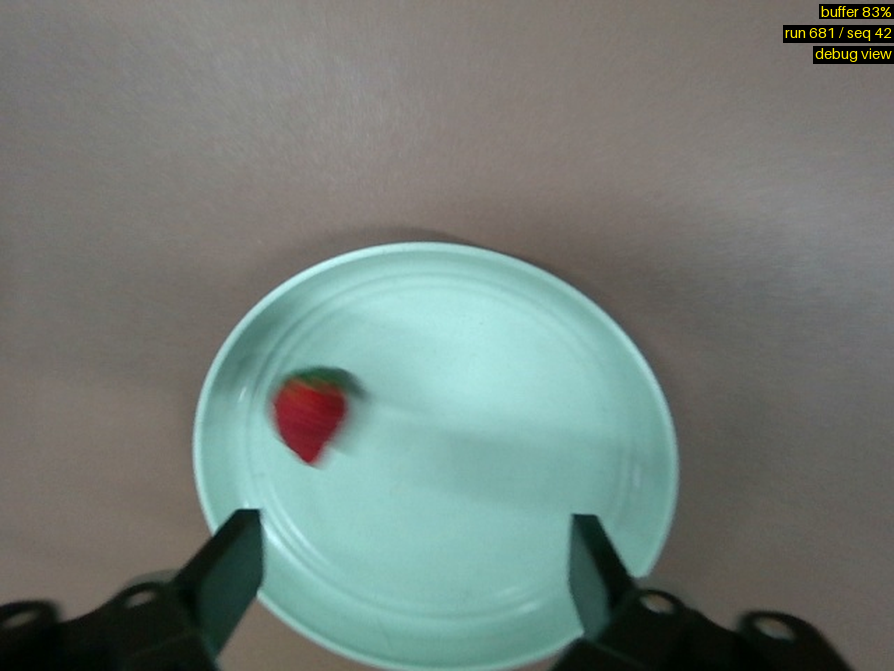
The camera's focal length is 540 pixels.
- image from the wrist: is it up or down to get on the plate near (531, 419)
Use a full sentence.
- Going by the hand-eye camera, the hand must shift toward the plate near (531, 419) up.
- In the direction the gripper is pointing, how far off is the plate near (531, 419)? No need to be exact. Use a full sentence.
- Depth-wise, along the approach, the plate near (531, 419) lies in front of the fingers by 7 centimeters.
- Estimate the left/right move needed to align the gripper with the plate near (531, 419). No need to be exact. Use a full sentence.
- The lateral offset of the plate near (531, 419) from the gripper fingertips is 4 centimeters to the right.
